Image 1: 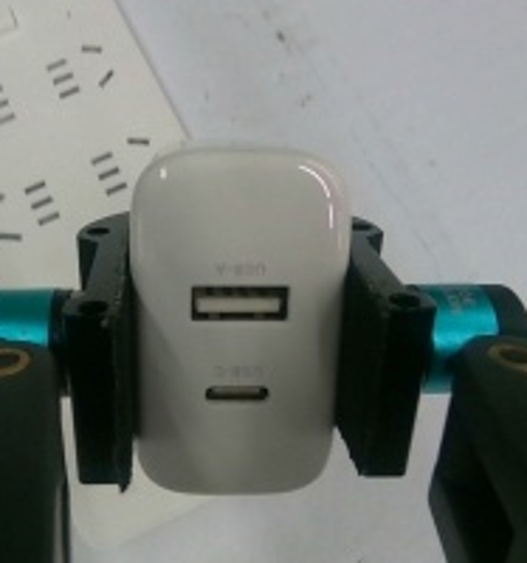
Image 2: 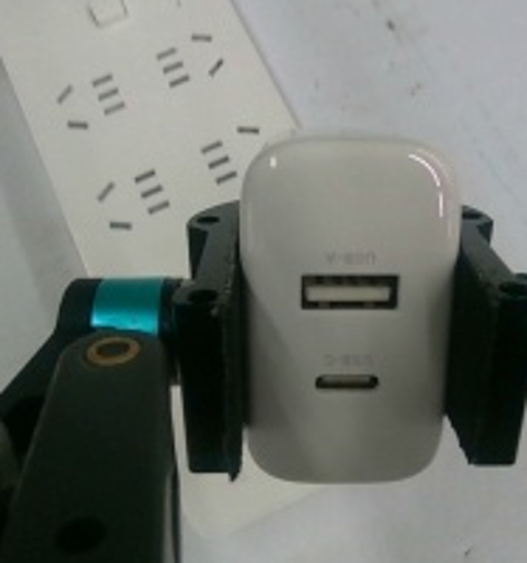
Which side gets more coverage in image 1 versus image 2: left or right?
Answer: right
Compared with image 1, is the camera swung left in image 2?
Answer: yes
